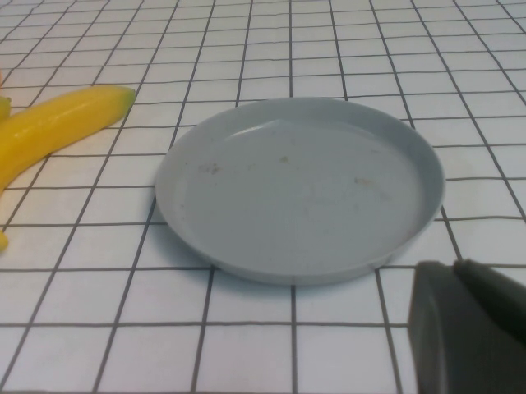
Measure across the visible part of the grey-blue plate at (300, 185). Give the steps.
Real size ≈ 18.3 cm
Edge pixels: (155, 191), (444, 191)
Size in pixels = 444 − 155 = 289 px
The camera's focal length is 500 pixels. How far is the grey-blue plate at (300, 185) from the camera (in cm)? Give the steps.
Depth = focal length × real size / size in pixels = 500 × 18.3 / 289 = 31.7 cm
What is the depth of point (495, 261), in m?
0.288
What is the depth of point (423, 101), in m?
0.424
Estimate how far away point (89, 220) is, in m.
0.337
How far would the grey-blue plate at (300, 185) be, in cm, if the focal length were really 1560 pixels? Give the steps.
Depth = focal length × real size / size in pixels = 1560 × 18.3 / 289 = 98.8 cm
